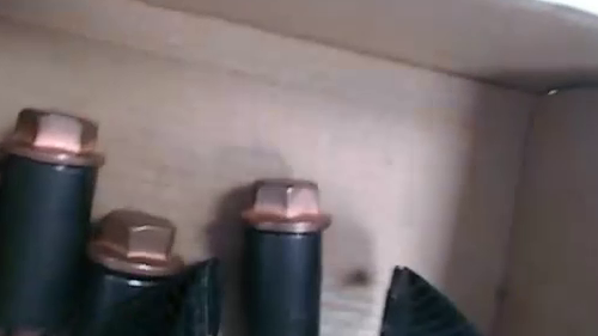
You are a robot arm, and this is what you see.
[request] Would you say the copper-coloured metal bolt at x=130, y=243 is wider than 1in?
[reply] no
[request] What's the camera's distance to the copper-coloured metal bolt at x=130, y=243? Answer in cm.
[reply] about 10.3cm
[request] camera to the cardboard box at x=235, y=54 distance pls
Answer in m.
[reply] about 0.118m
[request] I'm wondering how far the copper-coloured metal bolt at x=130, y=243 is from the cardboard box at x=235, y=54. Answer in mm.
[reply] about 47mm
